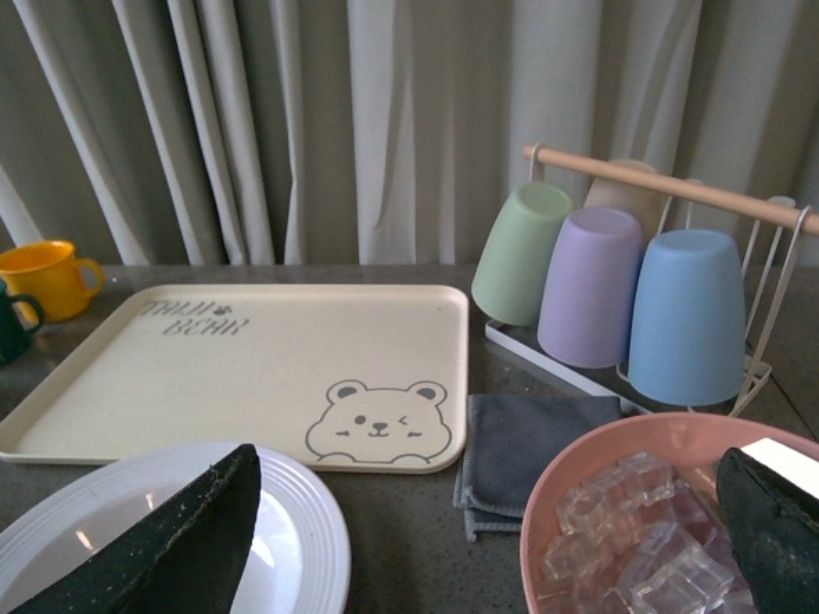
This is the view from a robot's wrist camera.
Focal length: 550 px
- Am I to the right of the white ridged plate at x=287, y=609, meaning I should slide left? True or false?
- True.
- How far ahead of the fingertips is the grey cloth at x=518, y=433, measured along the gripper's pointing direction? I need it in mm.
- Approx. 254 mm.
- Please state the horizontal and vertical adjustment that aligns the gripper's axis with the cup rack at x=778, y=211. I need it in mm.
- Right 215 mm, down 40 mm.
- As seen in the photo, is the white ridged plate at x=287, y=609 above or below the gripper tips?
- Below.
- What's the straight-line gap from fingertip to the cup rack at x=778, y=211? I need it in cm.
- Approx. 36.0 cm.
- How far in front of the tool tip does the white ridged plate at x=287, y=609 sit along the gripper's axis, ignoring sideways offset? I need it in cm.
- Approx. 11.2 cm.
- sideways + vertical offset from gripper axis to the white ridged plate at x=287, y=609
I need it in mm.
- Left 95 mm, down 212 mm.
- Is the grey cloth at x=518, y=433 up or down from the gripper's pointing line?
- Down.
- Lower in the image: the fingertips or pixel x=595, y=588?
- Pixel x=595, y=588.
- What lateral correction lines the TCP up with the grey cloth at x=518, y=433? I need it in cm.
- Right 4.8 cm.
